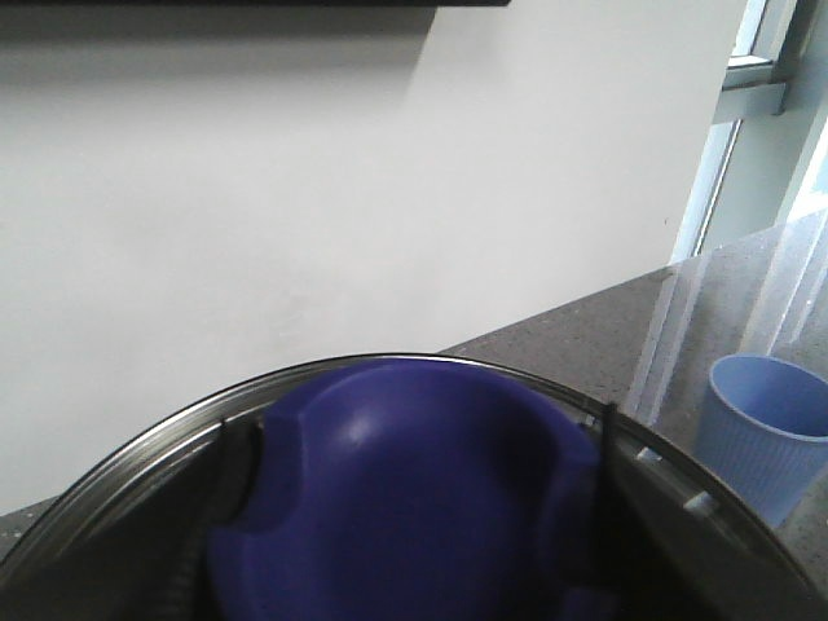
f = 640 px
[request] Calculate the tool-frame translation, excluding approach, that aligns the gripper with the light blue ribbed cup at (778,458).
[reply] Move 20.6 cm right and 14.5 cm down.
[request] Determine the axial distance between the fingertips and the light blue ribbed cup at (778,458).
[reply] 20.3 cm forward.
